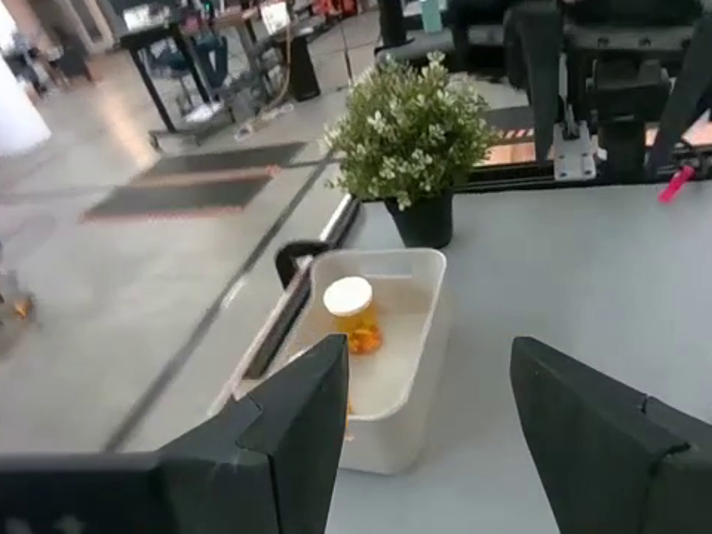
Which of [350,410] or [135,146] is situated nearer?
[350,410]

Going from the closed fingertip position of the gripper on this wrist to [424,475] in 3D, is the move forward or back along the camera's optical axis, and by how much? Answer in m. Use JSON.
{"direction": "forward", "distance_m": 0.249}

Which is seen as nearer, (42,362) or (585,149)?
(585,149)

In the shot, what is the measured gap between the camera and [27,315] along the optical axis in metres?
2.54

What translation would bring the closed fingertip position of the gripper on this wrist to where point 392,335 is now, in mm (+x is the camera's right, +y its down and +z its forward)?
(20, 49, 374)

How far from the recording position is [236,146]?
3.82 meters

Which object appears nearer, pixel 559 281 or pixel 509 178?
pixel 559 281

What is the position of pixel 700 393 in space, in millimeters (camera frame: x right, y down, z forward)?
(261, 96, 343)

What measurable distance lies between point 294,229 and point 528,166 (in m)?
1.94

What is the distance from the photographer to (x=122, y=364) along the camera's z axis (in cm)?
199.8

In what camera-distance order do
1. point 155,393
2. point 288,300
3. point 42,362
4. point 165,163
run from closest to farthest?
point 288,300 < point 155,393 < point 42,362 < point 165,163

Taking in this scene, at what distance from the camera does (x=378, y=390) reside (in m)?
0.43

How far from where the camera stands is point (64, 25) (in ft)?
16.43

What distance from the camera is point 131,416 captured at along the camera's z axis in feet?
5.72

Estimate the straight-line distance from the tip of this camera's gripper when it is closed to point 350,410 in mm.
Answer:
331

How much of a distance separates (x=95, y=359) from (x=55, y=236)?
160.0 cm

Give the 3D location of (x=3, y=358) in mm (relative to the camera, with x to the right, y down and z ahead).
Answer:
(-1603, 417, 2279)

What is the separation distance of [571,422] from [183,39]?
4333 millimetres

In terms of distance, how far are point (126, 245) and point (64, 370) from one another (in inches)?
39.30

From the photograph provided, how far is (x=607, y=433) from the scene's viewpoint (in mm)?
66

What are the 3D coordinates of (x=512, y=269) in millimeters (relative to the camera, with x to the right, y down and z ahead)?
(173, 3, 518)

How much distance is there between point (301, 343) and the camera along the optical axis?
44.8cm

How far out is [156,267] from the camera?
2588 mm

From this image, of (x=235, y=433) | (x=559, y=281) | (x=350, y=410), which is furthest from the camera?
(x=559, y=281)

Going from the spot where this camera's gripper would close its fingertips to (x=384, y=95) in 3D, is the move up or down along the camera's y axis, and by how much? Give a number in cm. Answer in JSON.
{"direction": "up", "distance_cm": 19.4}

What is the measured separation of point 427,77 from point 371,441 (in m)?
0.35

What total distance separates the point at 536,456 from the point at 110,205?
3.83 meters
